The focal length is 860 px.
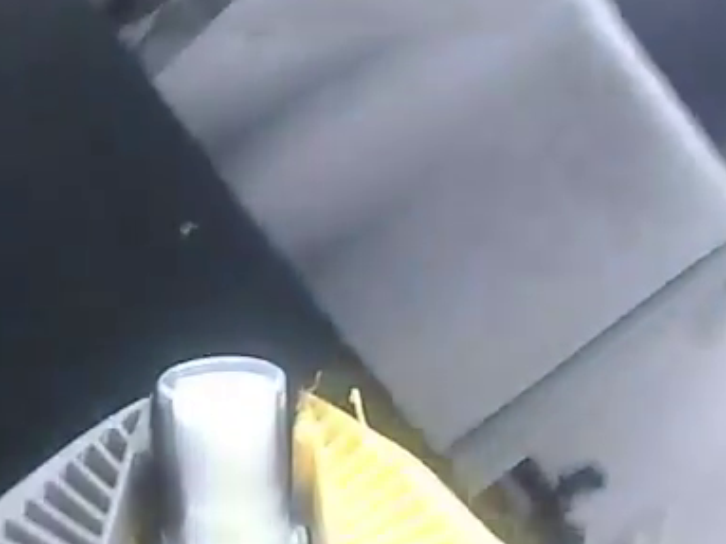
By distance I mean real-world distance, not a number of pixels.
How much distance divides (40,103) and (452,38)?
11.60 inches

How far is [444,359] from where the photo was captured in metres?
0.731

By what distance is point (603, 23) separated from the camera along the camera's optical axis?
1.958 ft

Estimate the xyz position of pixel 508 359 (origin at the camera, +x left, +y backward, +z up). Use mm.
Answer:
(-119, -719, -72)

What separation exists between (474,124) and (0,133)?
33.9 cm

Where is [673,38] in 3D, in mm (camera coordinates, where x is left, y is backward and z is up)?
(-255, -749, 192)

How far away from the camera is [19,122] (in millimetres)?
445

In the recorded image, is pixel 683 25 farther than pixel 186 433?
Yes

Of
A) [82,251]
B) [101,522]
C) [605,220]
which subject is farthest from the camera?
[605,220]

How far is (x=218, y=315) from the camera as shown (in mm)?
482

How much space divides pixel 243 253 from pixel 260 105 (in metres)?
0.189

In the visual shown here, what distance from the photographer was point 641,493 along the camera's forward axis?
167.0 cm

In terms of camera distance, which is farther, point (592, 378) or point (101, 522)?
point (592, 378)

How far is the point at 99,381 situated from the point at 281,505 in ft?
0.945

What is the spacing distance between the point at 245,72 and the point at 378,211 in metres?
0.150

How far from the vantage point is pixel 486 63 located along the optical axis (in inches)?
24.38

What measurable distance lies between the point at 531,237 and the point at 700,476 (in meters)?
1.116

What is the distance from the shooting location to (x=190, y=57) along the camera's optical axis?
0.680 metres

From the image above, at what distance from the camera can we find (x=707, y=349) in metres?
1.834

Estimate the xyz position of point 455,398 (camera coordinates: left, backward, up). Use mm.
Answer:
(-79, -745, -109)

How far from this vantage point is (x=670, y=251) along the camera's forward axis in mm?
658

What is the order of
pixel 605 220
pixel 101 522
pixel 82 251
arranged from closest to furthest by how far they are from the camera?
pixel 101 522 < pixel 82 251 < pixel 605 220
